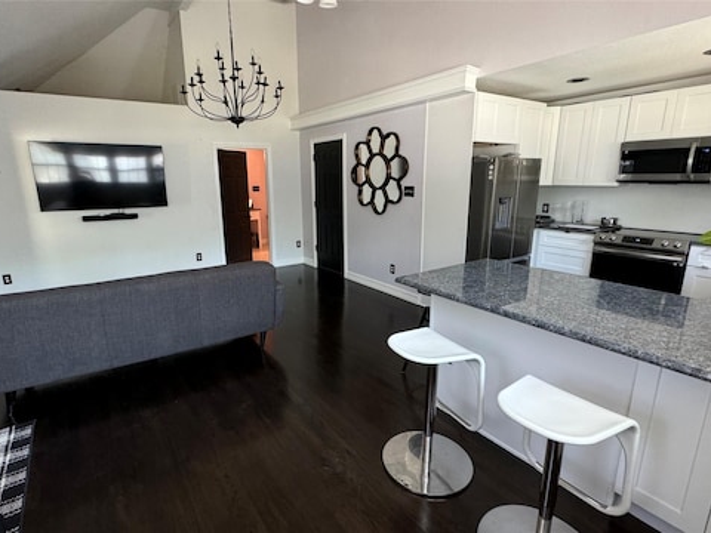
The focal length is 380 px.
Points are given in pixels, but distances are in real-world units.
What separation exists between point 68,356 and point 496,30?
4020 mm

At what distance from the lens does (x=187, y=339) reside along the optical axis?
278 cm

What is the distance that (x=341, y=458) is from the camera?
6.78 feet

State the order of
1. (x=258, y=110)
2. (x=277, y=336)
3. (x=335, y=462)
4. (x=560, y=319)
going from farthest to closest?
(x=258, y=110) > (x=277, y=336) > (x=335, y=462) > (x=560, y=319)

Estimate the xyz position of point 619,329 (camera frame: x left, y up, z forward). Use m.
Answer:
(-1.02, -0.24, 1.53)

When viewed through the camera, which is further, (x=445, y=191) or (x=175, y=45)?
(x=175, y=45)

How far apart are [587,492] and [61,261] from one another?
5616mm

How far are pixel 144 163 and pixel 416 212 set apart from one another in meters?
3.52

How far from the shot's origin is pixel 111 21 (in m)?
4.27

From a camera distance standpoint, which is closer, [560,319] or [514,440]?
[560,319]

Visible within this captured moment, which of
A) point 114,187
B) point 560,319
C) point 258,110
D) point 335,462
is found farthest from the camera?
point 258,110

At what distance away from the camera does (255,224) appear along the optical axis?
7615 mm

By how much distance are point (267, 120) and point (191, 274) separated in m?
3.82

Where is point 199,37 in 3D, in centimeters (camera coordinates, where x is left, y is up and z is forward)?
(210, 306, 492)

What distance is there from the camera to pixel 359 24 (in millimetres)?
4565

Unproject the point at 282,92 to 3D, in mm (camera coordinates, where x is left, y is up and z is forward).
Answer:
(1165, 2718, 5829)

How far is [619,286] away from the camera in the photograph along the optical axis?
2.10 m

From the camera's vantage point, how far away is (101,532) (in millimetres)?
1583

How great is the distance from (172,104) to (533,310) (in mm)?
5629

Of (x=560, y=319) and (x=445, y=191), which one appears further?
(x=445, y=191)

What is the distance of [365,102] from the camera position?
4558mm

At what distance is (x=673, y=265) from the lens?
346 centimetres

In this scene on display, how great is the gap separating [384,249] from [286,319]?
1.60 m
